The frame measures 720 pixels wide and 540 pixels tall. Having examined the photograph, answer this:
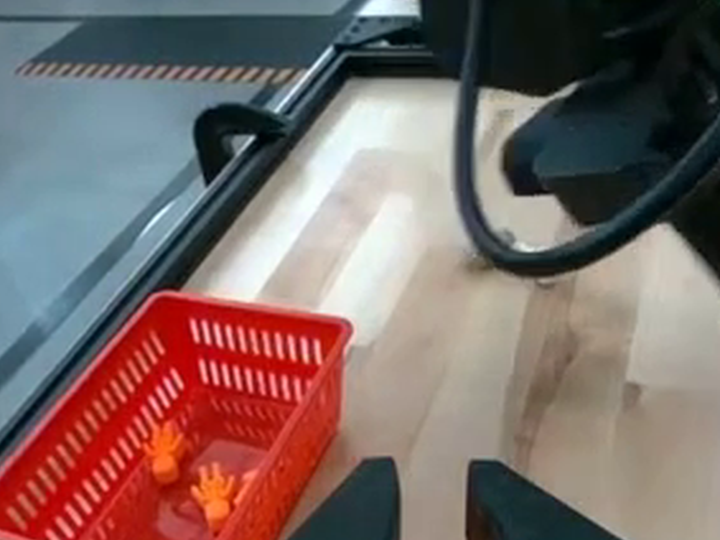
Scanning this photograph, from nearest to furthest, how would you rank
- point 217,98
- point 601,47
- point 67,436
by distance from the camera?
point 601,47 → point 67,436 → point 217,98

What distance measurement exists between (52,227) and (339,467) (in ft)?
6.899

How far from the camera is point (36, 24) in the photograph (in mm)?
3687

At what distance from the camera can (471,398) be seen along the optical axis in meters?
0.408

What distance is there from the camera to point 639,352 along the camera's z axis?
41.5 cm

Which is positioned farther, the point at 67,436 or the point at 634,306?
the point at 634,306

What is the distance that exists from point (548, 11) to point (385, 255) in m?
0.273

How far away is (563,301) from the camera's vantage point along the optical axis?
455 mm

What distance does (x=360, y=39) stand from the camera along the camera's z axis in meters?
0.743

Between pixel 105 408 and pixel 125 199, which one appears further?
pixel 125 199

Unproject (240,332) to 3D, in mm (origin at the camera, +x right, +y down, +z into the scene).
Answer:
(-59, 31, 407)

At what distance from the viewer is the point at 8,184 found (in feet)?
8.363

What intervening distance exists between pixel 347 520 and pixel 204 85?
2.930m

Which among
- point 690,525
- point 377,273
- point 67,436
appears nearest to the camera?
point 690,525

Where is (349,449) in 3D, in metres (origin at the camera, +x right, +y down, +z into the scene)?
(-0.005, 0.087, 0.392)

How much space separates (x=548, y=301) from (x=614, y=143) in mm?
182

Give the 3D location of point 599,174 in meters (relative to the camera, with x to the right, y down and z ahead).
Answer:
(0.081, -0.032, 0.283)

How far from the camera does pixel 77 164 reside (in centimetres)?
258.8

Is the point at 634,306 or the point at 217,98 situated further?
the point at 217,98

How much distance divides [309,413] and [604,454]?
13.5 cm

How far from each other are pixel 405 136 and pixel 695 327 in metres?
0.281

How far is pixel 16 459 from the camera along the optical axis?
34.0 centimetres

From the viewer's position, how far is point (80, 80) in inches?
122.21
